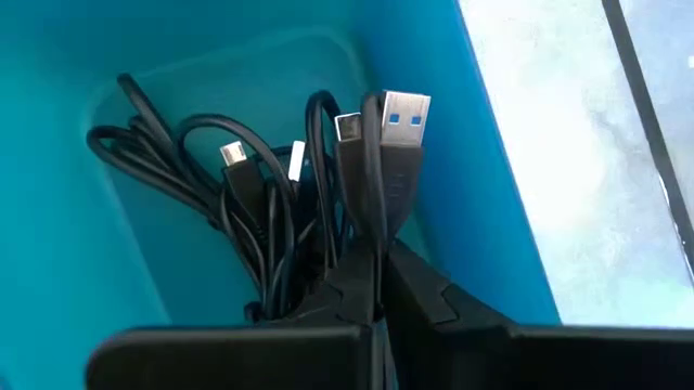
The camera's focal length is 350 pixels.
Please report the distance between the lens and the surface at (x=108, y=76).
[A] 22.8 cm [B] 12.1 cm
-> B
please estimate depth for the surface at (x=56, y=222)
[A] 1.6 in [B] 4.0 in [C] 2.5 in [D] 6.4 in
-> B
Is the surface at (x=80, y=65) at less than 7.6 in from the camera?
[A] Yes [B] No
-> A
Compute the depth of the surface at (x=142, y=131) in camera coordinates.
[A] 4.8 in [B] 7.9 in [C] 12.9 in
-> A
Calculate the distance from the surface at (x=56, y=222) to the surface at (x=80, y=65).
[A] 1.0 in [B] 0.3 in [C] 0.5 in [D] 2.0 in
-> D
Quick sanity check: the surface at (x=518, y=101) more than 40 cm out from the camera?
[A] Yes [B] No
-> B
